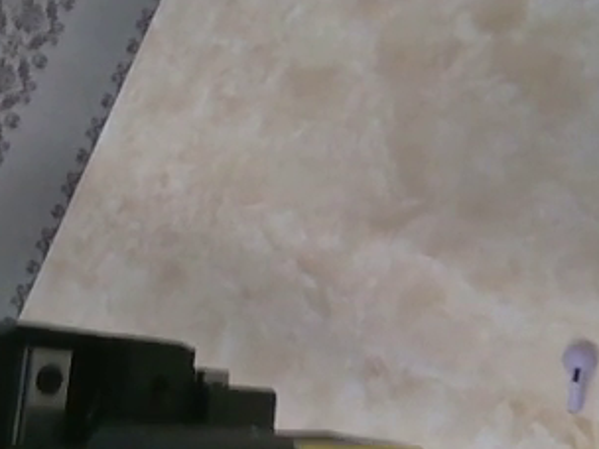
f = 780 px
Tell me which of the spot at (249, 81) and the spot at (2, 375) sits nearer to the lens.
spot at (2, 375)
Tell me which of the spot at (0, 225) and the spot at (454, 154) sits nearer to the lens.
spot at (454, 154)
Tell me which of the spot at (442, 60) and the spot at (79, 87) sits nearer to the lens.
spot at (442, 60)
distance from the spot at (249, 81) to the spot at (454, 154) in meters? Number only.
0.205
